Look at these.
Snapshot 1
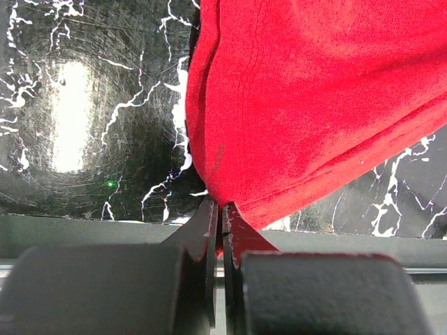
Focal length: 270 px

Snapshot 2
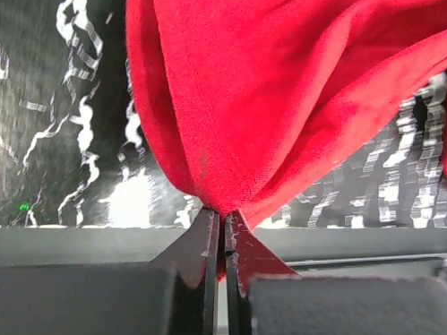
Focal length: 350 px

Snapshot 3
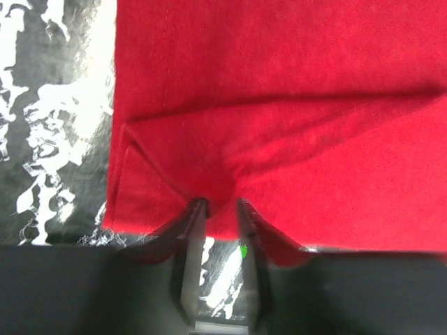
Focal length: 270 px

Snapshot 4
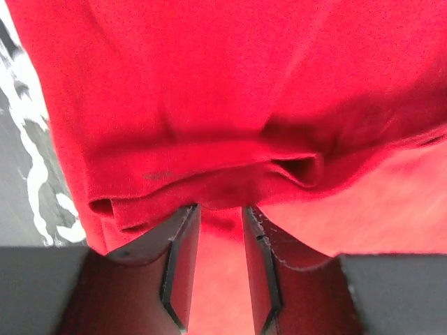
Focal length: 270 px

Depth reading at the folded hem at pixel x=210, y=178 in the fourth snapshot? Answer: Roughly 14.7 centimeters
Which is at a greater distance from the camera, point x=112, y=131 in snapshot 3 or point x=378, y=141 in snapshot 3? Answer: Point x=378, y=141 in snapshot 3
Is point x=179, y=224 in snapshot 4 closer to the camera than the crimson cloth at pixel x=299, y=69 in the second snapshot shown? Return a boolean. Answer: True
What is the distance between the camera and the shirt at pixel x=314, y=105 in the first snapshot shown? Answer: Roughly 14.9 centimeters
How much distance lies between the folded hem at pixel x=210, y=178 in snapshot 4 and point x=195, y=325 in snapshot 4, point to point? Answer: Roughly 14.0 centimeters
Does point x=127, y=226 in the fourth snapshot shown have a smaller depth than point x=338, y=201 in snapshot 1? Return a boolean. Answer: True
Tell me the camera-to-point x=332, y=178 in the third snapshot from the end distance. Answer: Roughly 34.2 centimeters
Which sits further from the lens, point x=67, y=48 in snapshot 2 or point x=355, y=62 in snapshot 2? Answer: Point x=355, y=62 in snapshot 2
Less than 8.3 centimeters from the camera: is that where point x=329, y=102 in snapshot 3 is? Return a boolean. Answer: False
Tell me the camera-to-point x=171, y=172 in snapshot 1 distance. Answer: Roughly 14.8 centimeters
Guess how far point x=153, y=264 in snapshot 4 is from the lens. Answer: Roughly 5.6 centimeters
